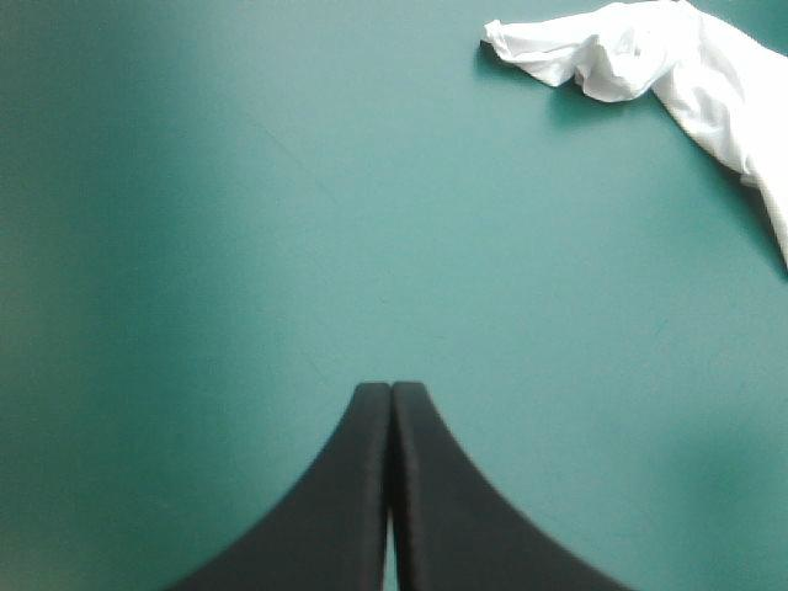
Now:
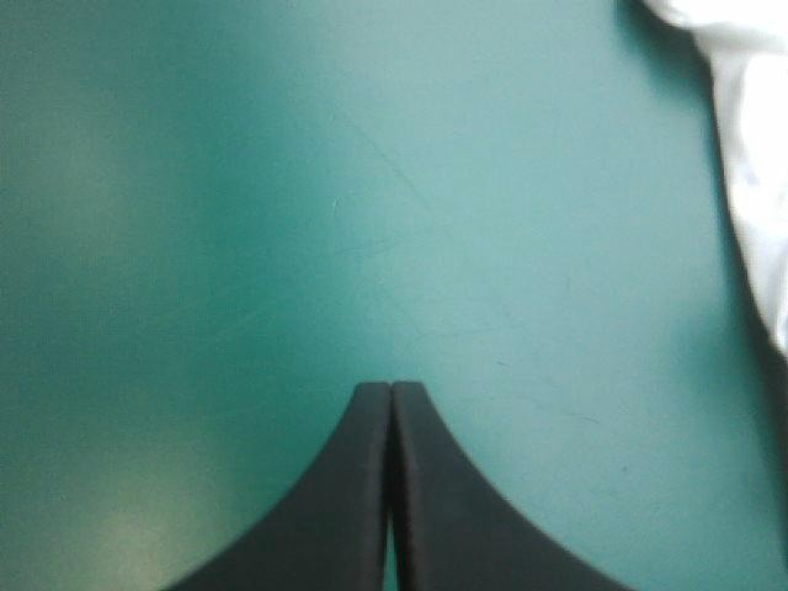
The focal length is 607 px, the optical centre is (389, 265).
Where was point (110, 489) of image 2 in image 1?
[103, 369]
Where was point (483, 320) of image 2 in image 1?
[374, 274]
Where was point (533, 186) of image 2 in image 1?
[409, 199]
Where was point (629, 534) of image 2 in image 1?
[464, 404]
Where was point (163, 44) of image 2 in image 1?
[167, 96]
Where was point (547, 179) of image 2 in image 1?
[417, 195]
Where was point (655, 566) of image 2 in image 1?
[480, 424]
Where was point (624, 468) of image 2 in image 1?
[462, 365]
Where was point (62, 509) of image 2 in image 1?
[64, 381]
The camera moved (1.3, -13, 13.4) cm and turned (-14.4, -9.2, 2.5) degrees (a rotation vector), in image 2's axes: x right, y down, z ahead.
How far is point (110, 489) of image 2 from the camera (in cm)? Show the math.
Same point in image 1: (103, 369)
Lens distortion: small
Corrected for the turn = (103, 369) rotated by (14.4, 9.2, -2.5) degrees = (219, 223)
Disparity in y = 223 - 489 = -266 px
Pixels from centre = 223 - 265 = -42 px
Depth = (focal length × move down - pixels from centre × move ahead) / disparity = (607 × (-13) - (-42) × 13.4) / (-266) = (-7891 - (-562.8)) / (-266) = -7328.2 / (-266) = 27.5 cm
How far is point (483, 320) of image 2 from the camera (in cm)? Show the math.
Same point in image 1: (374, 274)
Lens distortion: small
Corrected for the turn = (374, 274) rotated by (14.4, 9.2, -2.5) degrees = (470, 116)
Disparity in y = 116 - 320 = -204 px
Pixels from centre = 116 - 265 = -149 px
Depth = (focal length × move down - pixels from centre × move ahead) / disparity = (607 × (-13) - (-149) × 13.4) / (-204) = (-7891 - (-1996.6)) / (-204) = -5894.4 / (-204) = 28.9 cm
